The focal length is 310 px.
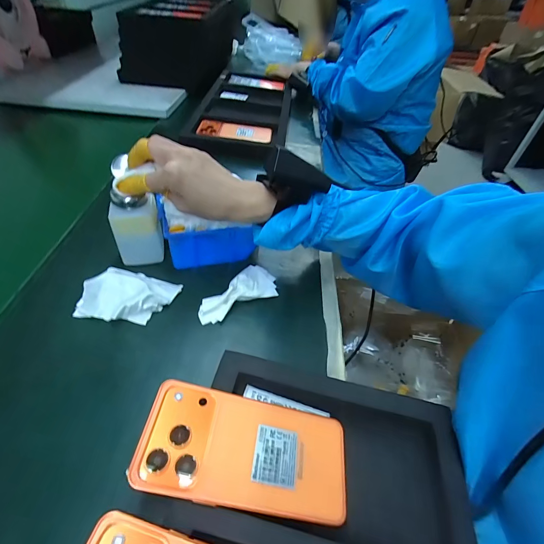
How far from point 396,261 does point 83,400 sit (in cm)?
35.4

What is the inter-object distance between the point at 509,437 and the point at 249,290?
28.0 centimetres

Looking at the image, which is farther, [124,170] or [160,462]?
[124,170]

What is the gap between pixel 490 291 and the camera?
0.257 metres

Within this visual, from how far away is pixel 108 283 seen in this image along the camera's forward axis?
349 mm

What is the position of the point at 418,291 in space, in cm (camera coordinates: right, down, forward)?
(17.2, 2.2, 36.0)

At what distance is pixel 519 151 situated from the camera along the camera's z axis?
1592 mm

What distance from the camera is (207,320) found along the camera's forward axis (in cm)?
35.7

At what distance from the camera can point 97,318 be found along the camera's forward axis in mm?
339

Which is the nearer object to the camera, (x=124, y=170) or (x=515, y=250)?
(x=515, y=250)

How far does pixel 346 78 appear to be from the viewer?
29.07 inches

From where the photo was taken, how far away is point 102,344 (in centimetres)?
32.3

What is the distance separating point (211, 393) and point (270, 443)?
63 mm

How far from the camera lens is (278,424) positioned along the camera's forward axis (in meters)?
0.261

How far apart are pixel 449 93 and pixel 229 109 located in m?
0.802

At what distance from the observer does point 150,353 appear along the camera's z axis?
323 millimetres

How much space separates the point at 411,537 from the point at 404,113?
0.898m

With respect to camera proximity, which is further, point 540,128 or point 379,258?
point 540,128

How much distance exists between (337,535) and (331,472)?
0.128 ft

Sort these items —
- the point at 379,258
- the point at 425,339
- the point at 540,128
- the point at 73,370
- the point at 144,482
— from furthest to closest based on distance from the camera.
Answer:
the point at 540,128 > the point at 425,339 > the point at 379,258 > the point at 73,370 > the point at 144,482

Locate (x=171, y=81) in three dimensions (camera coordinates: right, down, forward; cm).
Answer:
(-26.7, -50.3, 80.9)

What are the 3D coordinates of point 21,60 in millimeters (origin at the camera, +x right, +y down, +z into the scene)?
(-632, -533, 773)

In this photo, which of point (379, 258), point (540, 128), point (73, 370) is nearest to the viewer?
point (73, 370)
